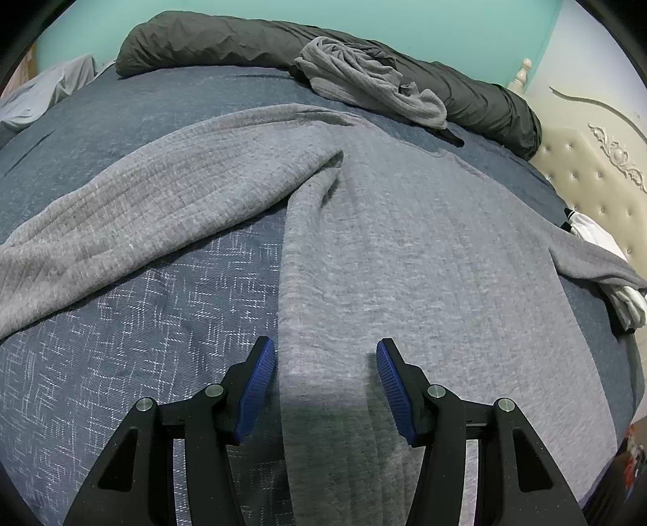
the crumpled grey garment @ (364, 85) distance to camera:
42.1 centimetres
the crumpled grey garment @ (364, 85)–the point at (215, 279) distance:
51.8 centimetres
the point at (215, 279) range from camera:
15.1 centimetres
nearer the camera, the blue bed cover @ (121, 344) or the point at (417, 388):
the point at (417, 388)
the blue bed cover @ (121, 344) to the point at (306, 113) straight line:
34.1 centimetres
estimated depth of the point at (305, 330):
12.9 centimetres
the point at (306, 113) range from camera:
29.6 centimetres
